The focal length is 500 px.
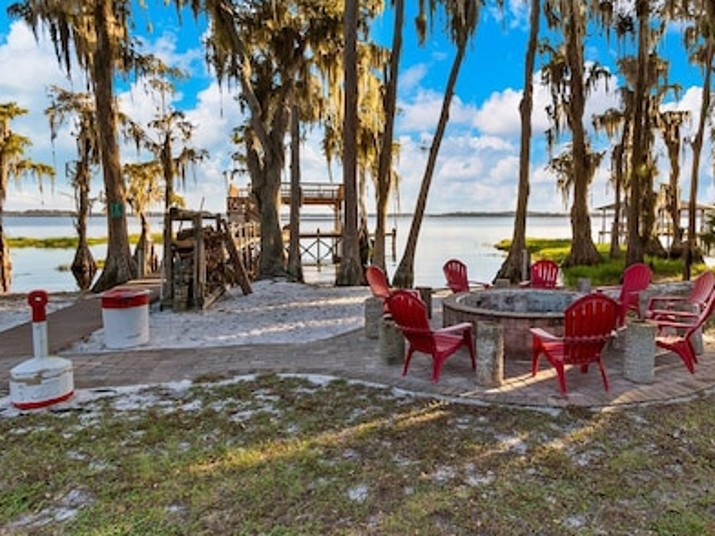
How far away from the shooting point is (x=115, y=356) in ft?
20.9

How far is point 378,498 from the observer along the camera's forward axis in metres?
2.80

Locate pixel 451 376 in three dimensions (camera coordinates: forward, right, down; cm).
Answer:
(487, 94, 106)

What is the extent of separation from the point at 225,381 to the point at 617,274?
46.9ft

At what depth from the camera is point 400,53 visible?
13.1 metres

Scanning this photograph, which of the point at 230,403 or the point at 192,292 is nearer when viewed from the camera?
the point at 230,403

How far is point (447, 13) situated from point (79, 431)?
1287 centimetres

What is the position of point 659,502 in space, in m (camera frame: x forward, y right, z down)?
(2.54, 1.64, 1.28)

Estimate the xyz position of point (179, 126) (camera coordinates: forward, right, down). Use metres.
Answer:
(24.82, -7.93, -6.51)

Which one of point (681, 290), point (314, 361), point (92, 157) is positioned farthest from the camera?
point (92, 157)

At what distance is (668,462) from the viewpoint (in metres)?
2.95

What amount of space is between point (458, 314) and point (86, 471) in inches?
148

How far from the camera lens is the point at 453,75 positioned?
512 inches

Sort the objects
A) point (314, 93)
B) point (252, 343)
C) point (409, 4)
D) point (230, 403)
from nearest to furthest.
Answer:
1. point (230, 403)
2. point (252, 343)
3. point (409, 4)
4. point (314, 93)

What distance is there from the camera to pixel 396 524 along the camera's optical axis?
2.54 metres

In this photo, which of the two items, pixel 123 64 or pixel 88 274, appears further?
pixel 88 274

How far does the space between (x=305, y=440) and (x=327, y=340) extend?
3.26m

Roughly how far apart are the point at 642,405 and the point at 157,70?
65.8ft

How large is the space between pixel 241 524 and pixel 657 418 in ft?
9.86

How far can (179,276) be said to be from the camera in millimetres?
9858

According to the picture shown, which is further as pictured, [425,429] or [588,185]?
[588,185]

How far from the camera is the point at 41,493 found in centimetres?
316

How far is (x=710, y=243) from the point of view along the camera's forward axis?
11550mm
